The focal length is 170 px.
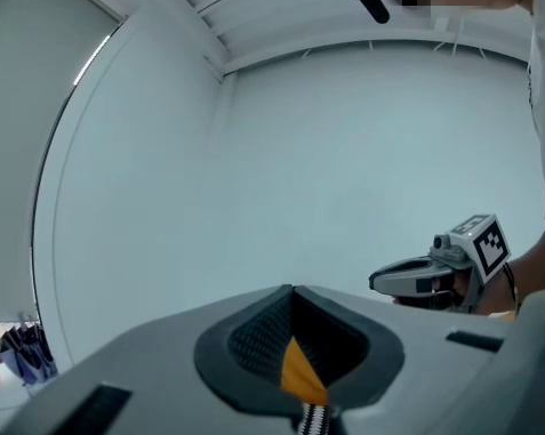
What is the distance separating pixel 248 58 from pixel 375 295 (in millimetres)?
2132

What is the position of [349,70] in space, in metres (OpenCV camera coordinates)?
(0.602, -1.213, 1.043)

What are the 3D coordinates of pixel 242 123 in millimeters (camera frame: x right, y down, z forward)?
(-265, -788, 1340)

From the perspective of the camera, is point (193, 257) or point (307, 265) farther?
point (193, 257)

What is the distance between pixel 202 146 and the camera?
57.39 inches

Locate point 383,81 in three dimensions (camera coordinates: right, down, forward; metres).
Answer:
(0.827, -1.043, 0.928)

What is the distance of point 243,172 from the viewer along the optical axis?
1259mm

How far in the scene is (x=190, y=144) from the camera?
1.376 metres

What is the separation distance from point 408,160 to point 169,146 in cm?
166.2

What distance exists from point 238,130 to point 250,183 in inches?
20.31

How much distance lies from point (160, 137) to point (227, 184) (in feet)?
2.005

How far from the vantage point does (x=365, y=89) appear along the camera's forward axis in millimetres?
980

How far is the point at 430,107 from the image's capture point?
2.569 ft

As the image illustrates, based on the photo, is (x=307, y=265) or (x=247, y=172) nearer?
(x=307, y=265)

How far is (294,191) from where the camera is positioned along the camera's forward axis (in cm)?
109.4

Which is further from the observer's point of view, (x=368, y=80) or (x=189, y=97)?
(x=189, y=97)

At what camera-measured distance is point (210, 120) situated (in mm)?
1493

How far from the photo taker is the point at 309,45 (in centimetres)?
104.9

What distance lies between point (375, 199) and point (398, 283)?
0.870 metres

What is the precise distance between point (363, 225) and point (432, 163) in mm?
609

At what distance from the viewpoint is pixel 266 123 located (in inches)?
49.17
